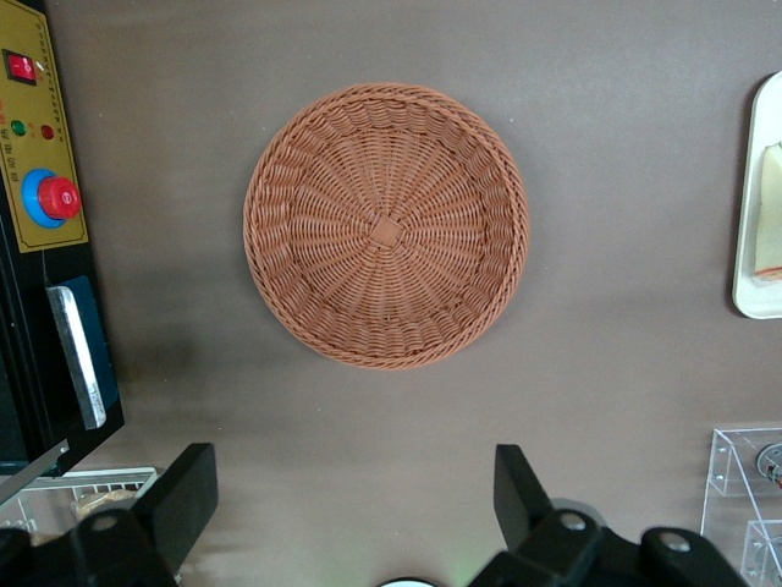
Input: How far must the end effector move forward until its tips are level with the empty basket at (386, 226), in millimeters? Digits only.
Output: 378
